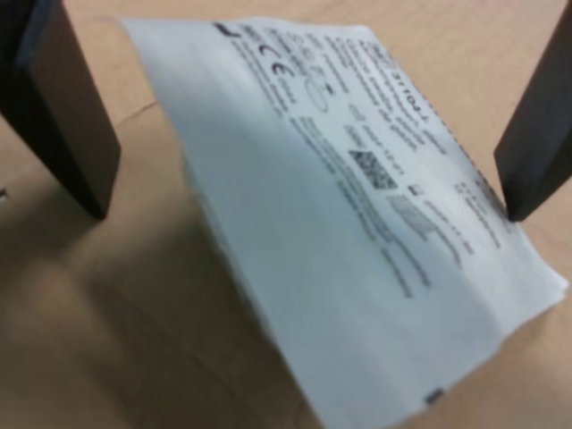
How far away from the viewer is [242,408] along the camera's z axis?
0.300 feet

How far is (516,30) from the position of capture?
0.19 m

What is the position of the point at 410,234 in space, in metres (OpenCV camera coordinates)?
(0.018, 0.003, 0.083)

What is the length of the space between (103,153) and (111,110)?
0.080ft

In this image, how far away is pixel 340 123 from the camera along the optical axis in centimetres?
9.4

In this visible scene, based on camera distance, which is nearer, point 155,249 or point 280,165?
point 280,165

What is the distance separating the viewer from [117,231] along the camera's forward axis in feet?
0.35

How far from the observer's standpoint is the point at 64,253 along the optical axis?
10.3 cm

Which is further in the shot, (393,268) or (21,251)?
(21,251)

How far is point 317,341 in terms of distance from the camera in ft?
0.23

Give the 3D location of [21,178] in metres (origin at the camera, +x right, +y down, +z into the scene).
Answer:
(-0.054, -0.007, 0.112)

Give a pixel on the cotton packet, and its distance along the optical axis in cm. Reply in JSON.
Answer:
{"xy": [357, 215], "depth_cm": 8.1}

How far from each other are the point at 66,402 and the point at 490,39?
166 millimetres

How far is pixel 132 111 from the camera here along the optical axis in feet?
0.42

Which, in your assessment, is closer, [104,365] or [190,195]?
[104,365]

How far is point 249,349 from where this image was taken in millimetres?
98

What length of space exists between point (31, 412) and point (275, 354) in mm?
40
